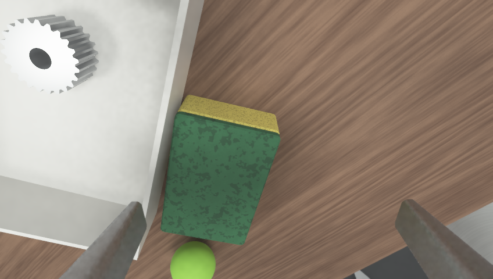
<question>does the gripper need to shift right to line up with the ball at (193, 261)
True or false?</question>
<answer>False.</answer>
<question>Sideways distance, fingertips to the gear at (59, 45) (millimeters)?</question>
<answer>Left 111 millimeters.</answer>
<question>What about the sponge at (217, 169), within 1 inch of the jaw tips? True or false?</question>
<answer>False.</answer>
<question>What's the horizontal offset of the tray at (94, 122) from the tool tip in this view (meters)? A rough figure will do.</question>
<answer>Left 0.12 meters.</answer>
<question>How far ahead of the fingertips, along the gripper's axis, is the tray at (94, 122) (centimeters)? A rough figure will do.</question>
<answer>Approximately 9 centimeters.</answer>
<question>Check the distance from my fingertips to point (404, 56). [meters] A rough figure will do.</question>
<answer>Approximately 0.14 meters.</answer>
